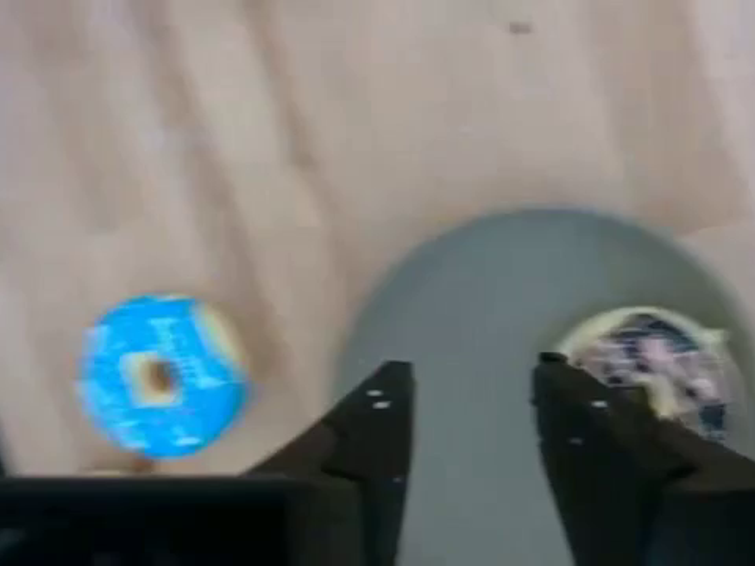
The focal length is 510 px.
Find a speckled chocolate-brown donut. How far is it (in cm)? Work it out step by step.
Pixel: (650, 365)
Endpoints: (577, 324), (737, 394)
Size in the image = sqrt((737 - 577)^2 + (394 - 324)^2) = 175 px
Physical size: about 7.4 cm
Distance = focal length * physical size / size in the image = 510 * 7.4 / 175 = 21.6 cm
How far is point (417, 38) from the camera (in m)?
0.24
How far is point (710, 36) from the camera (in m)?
0.22
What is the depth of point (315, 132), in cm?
24.9
